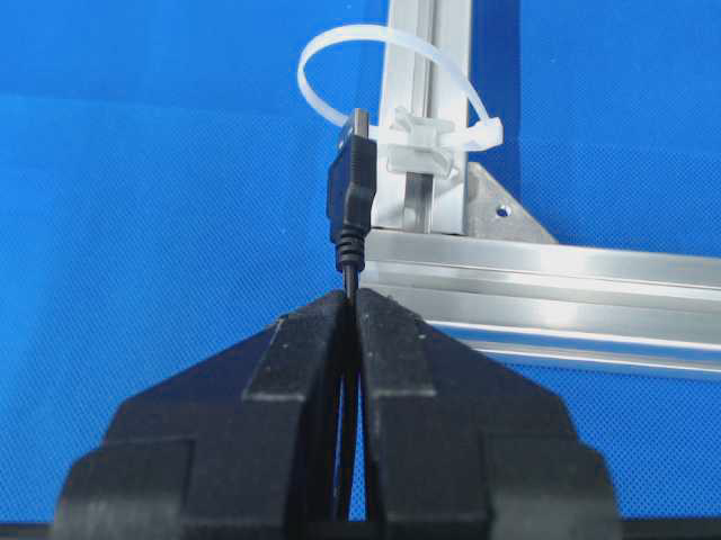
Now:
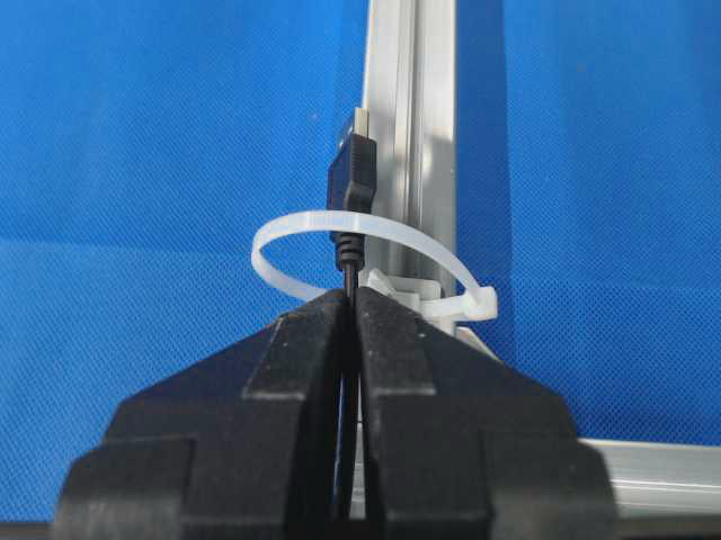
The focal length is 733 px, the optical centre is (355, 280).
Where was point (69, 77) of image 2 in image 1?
out of view
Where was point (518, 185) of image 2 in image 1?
[527, 58]
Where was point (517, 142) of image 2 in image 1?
[528, 22]
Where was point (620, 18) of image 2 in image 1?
out of view
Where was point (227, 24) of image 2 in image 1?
out of view
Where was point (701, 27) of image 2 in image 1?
out of view
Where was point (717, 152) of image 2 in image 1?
[718, 30]
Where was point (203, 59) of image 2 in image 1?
out of view
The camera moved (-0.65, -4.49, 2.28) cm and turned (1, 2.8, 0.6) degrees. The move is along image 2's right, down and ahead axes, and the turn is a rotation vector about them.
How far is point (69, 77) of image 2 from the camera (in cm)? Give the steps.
Same point in image 1: out of view, so can't triangulate
Estimated depth: about 26.8 cm
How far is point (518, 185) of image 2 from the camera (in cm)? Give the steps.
Same point in image 1: (527, 58)
Lens distortion: small
With the camera's turn undone = (527, 58) rotated by (-1, -2.8, -0.6) degrees = (487, 72)
Disparity in y = 72 - 185 = -113 px
Pixels from centre = 72 - 280 = -208 px
Depth = (focal length * move down - pixels from centre * move ahead) / disparity = (733 * (-4.49) - (-208) * 2.28) / (-113) = (-3291.17 - (-474.24)) / (-113) = -2816.93 / (-113) = 24.9 cm
